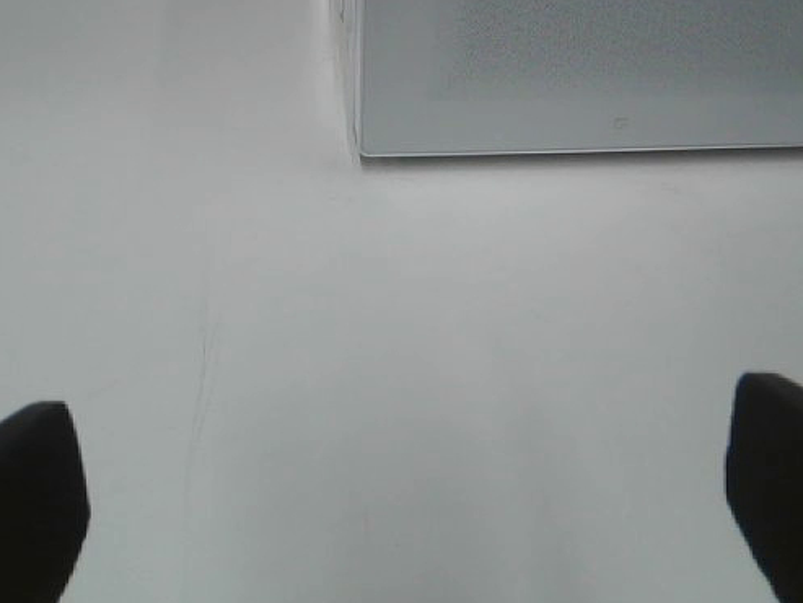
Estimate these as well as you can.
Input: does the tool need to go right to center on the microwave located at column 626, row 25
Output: Yes.
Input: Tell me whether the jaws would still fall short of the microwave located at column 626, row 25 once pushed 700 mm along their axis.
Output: No.
